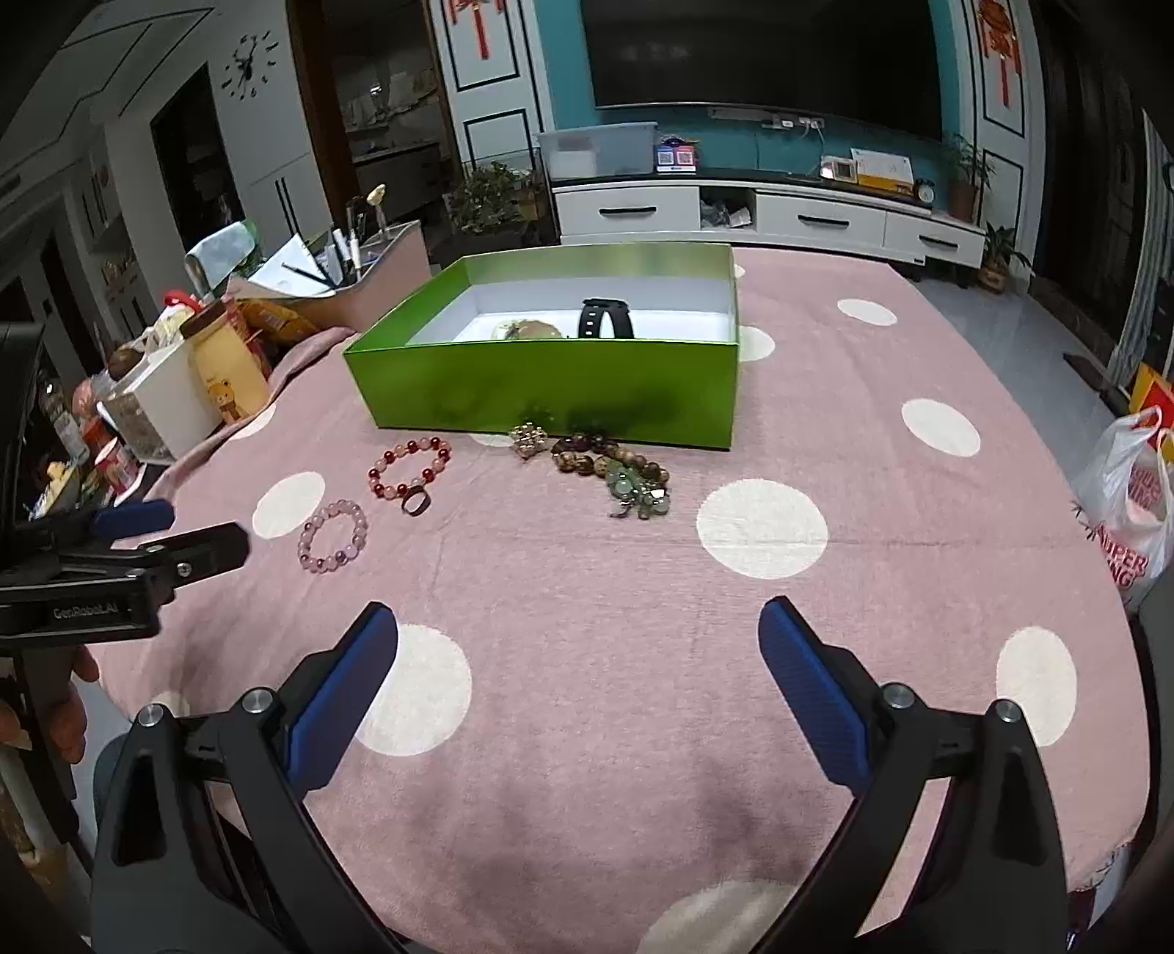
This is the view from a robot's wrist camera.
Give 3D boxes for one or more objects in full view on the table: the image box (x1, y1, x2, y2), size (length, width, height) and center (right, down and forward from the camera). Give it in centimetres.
- brown bead bracelet: [552, 434, 670, 487]; [7.7, 2.9, 1.9]; [1.4, -1.3, 27.0] cm

